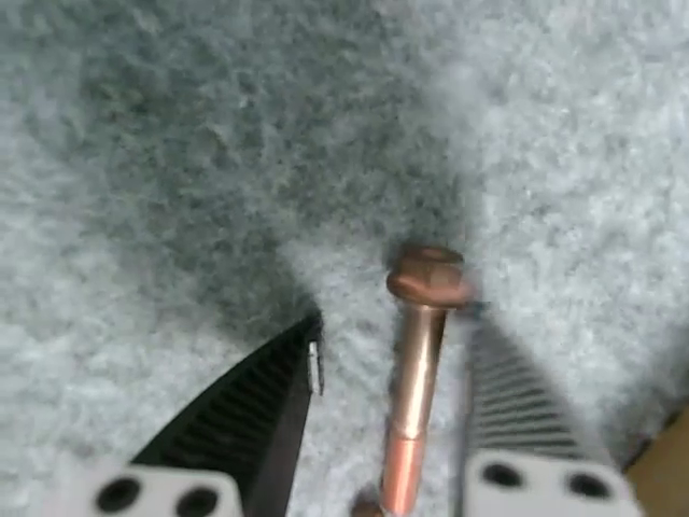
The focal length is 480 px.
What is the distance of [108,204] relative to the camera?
10.9 centimetres

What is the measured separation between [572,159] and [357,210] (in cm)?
6.2

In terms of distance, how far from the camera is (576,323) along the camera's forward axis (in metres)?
0.146

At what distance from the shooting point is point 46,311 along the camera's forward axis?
0.364 ft

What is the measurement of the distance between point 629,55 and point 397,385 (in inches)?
4.27

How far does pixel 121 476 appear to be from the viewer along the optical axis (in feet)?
0.244

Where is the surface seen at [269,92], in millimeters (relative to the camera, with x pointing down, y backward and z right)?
(-38, -112, -18)

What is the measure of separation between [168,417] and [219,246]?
4.6 cm

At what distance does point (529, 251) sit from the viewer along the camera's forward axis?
13.7cm

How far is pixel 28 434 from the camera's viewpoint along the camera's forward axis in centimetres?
11.6

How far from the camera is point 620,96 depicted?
0.438ft

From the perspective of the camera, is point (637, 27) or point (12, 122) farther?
point (637, 27)

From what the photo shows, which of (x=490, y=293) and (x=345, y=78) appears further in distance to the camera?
(x=490, y=293)

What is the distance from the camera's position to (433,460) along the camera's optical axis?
0.145 metres

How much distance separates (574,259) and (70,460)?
14.4cm

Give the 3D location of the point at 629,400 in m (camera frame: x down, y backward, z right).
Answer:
(0.046, -0.157, 0.091)

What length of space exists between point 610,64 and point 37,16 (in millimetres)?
138

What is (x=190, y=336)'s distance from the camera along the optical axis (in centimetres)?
12.0

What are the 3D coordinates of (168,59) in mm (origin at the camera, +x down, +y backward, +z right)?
(-43, -106, -39)

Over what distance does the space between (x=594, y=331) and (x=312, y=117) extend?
105 mm
